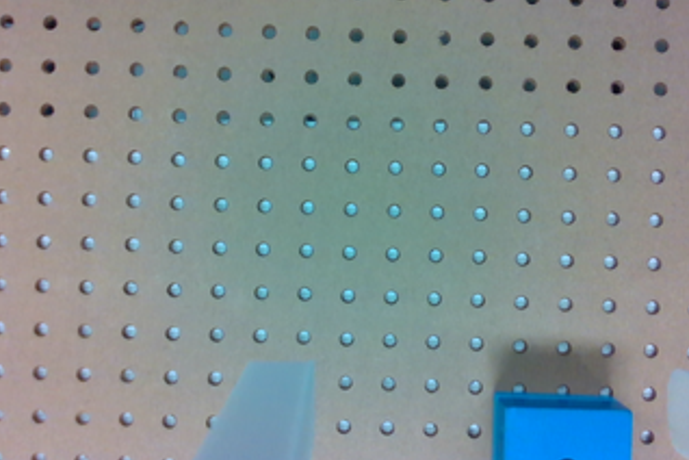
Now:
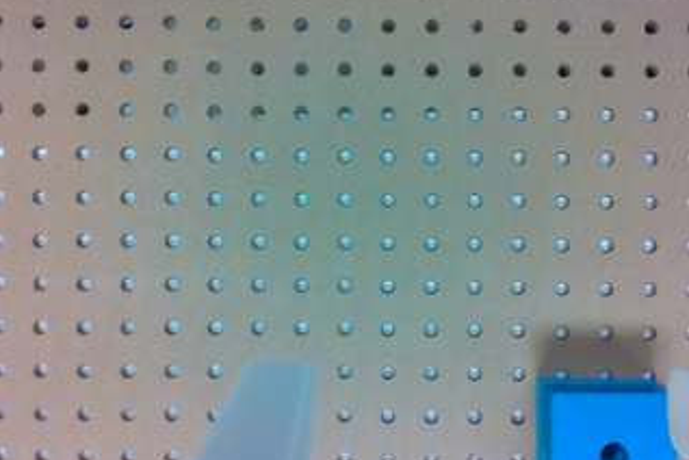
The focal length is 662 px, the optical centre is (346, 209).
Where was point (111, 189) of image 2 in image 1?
[73, 191]
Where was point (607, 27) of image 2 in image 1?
[574, 42]
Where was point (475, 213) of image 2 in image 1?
[437, 225]
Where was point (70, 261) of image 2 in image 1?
[29, 261]
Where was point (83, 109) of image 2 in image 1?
[48, 110]
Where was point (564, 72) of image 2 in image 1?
[529, 87]
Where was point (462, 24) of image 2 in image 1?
[430, 36]
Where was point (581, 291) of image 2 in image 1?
[541, 306]
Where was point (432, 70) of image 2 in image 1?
[398, 81]
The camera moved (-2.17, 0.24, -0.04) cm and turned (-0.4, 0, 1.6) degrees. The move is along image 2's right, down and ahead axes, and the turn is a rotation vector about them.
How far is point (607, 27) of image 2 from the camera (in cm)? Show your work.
In image 1: (574, 42)
Lens distortion: small
Corrected for the turn = (574, 42) rotated by (0.4, 0, -1.6) degrees = (570, 31)
Shift in x = 570 − 607 = -37 px
Pixels from centre = 570 − 346 = 224 px
Depth = (focal length × move right − pixels from centre × move ahead) / shift = (662 × (-2.17) − 224 × (-0.04)) / (-37) = (-1436.54 − (-8.96)) / (-37) = -1427.58 / (-37) = 38.6 cm
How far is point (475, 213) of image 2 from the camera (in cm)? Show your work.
In image 1: (437, 225)
Lens distortion: small
Corrected for the turn = (437, 225) rotated by (0.4, 0, -1.6) degrees = (437, 218)
Shift in x = 437 − 475 = -38 px
Pixels from centre = 437 − 346 = 91 px
Depth = (focal length × move right − pixels from centre × move ahead) / shift = (662 × (-2.17) − 91 × (-0.04)) / (-38) = (-1436.54 − (-3.64)) / (-38) = -1432.9 / (-38) = 37.7 cm
